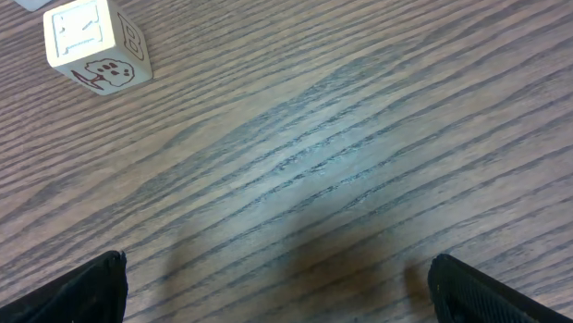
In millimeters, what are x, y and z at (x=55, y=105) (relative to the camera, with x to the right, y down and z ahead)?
(-123, -30, 158)

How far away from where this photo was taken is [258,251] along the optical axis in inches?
5.15

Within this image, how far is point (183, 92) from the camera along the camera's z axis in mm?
151

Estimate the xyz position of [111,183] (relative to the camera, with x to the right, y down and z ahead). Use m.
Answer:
(-0.085, 0.011, 0.145)

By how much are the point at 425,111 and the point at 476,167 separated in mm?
32

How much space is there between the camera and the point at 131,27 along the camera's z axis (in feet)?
0.47

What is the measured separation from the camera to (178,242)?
0.14 m

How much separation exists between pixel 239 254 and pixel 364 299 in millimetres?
55

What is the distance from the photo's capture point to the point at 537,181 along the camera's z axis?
0.12 meters

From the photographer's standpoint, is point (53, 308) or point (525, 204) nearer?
point (53, 308)

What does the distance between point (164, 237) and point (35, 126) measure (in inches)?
3.79

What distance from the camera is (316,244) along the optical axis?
12.9 centimetres

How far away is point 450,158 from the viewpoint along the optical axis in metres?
0.13

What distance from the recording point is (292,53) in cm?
14.8

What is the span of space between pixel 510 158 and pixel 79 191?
199mm

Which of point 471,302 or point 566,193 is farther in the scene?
point 566,193

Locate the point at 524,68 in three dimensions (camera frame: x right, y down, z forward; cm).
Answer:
(10.7, -4.2, 13.3)

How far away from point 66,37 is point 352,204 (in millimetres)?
143

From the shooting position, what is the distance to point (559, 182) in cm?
12.2

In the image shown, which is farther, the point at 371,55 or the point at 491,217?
the point at 371,55

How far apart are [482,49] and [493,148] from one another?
0.05 metres
